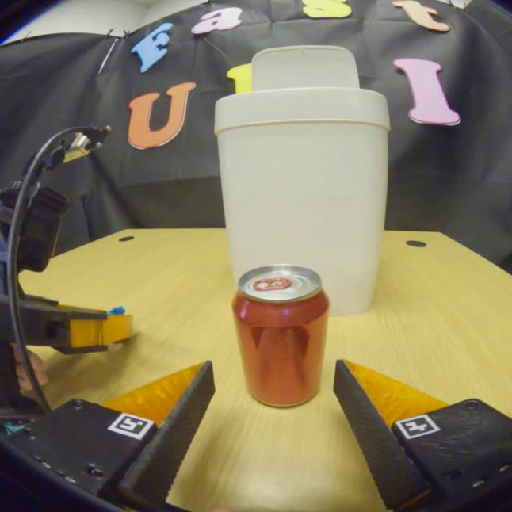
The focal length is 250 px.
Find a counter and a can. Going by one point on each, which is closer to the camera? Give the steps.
Counter: pixel (464, 318), depth ≈ 26.4 cm
Can: pixel (281, 334), depth ≈ 14.8 cm
Comparison: 14.8 < 26.4
Closer to the camera: can
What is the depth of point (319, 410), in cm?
16.7
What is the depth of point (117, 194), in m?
0.858
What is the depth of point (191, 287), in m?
0.397
